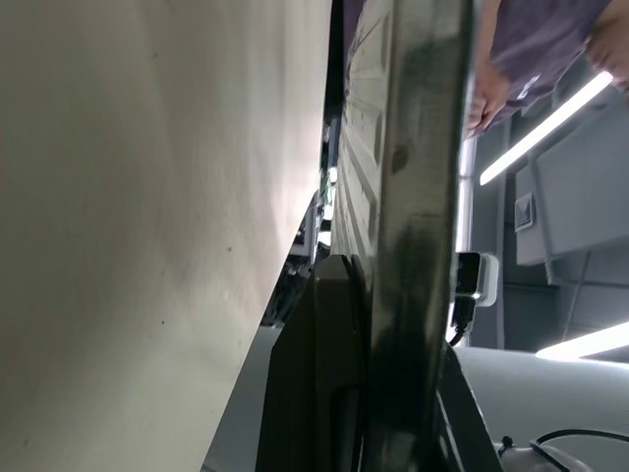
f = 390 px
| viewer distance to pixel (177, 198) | 13.1 centimetres |
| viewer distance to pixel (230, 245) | 19.2 centimetres |
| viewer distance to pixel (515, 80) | 88.6 centimetres |
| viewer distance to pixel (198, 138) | 13.9 centimetres |
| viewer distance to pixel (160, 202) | 12.0 centimetres |
